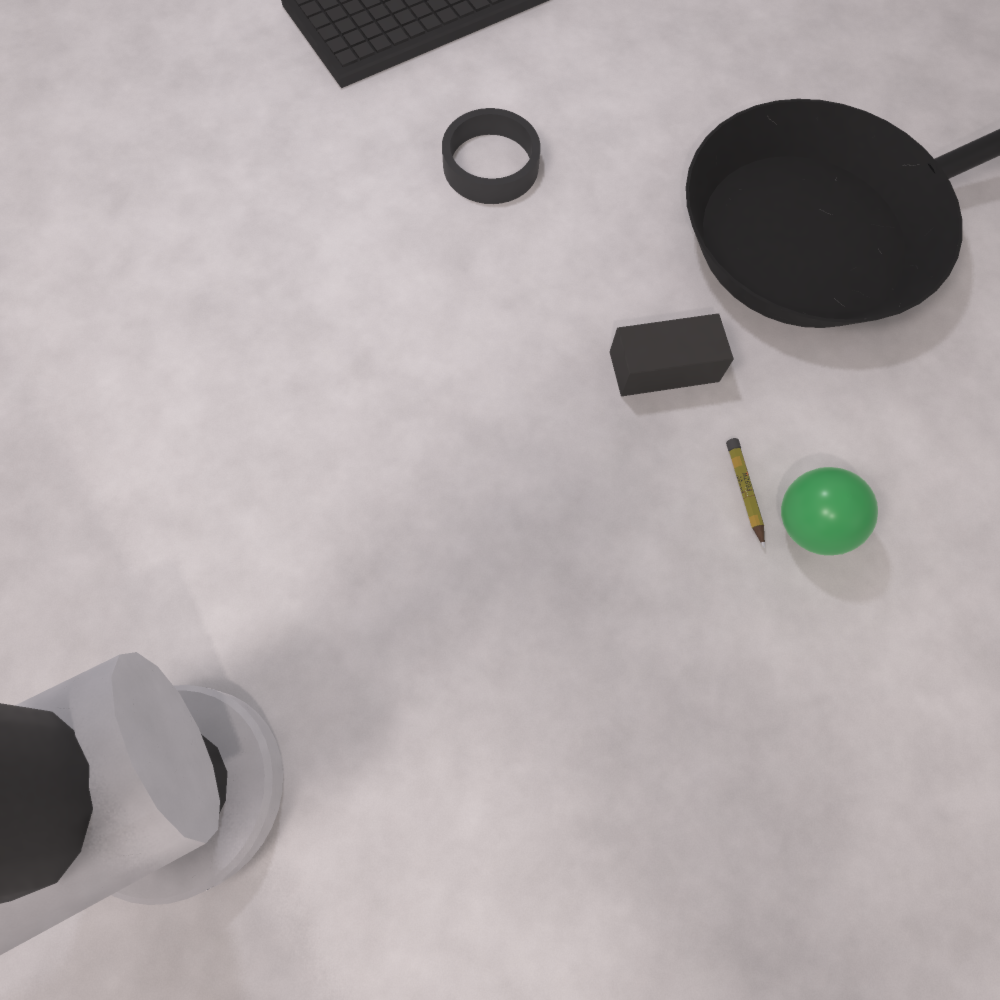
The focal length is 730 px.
Let me know the depth of the roll of tape @ (498,127). (Unit: m) Digits only. Answer: 0.70
Let me know the depth of the ball @ (829,511). (Unit: m) Digits only. Answer: 0.52
Let me know the depth of the box @ (670,354). (Unit: m) Digits only. Answer: 0.59
Let me know the depth of the pan @ (826,211). (Unit: m) Digits only. Answer: 0.68
Do you know how wide the box @ (670,354) is (m)? Digits only. Answer: 0.05
What's the end-to-end length of the box @ (670,354) (m)? Digits only. Answer: 0.09
